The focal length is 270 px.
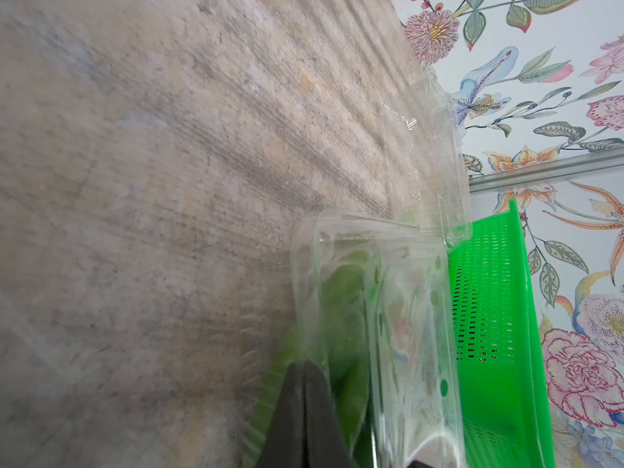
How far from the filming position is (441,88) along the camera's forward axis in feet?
1.56

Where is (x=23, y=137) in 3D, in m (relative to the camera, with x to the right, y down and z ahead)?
(-0.089, -0.028, 0.081)

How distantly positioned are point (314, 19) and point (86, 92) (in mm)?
189

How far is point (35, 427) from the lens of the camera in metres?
0.08

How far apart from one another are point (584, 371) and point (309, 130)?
0.74 meters

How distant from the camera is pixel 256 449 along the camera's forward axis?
0.14m

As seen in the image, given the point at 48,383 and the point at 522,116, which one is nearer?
the point at 48,383

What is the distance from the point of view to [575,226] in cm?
63.9

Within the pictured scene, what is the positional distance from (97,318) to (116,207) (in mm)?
36

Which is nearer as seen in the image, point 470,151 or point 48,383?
point 48,383

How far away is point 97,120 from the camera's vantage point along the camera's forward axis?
0.317 feet

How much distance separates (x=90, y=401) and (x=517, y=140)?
0.78 m

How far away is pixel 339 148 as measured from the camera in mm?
228

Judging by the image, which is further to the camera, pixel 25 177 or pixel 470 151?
pixel 470 151

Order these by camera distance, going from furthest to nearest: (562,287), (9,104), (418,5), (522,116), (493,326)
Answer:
(562,287) > (522,116) > (418,5) > (493,326) > (9,104)

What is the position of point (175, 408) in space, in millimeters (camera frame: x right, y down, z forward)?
(-54, 64, 110)

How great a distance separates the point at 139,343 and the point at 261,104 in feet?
0.43

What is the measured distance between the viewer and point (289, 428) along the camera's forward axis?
2.68 inches

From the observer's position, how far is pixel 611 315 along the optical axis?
1.872 feet

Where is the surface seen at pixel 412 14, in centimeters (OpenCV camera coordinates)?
(14.5, -29.8, 39.2)

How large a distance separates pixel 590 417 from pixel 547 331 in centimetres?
14.8

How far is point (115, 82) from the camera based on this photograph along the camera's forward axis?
0.335 ft

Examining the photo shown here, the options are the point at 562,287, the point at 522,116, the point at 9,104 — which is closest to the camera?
the point at 9,104
